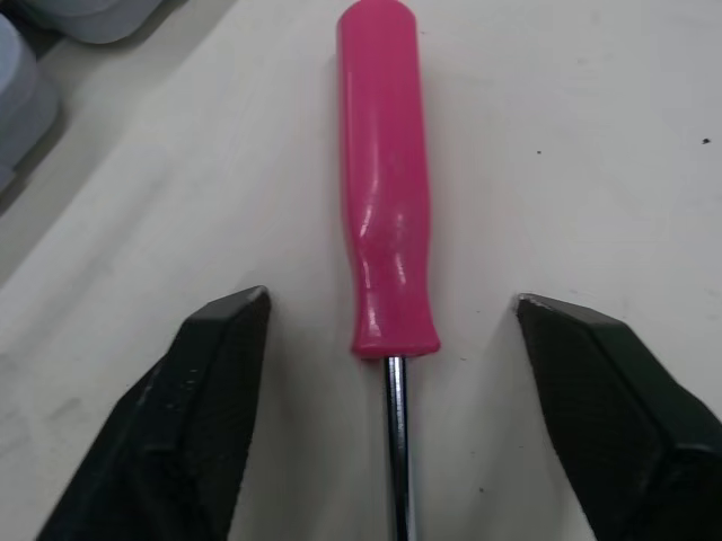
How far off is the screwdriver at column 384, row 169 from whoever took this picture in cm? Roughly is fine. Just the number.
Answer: 10
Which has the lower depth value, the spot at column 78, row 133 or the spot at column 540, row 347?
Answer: spot at column 540, row 347
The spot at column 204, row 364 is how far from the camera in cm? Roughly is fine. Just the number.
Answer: 6
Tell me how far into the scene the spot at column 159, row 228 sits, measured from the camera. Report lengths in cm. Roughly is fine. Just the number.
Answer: 11
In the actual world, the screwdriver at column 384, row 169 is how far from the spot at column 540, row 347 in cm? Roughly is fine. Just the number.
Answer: 5
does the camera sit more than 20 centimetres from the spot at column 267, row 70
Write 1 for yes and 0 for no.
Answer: 0
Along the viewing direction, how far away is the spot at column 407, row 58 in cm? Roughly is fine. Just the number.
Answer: 10
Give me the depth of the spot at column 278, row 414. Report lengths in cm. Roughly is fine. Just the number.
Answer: 10
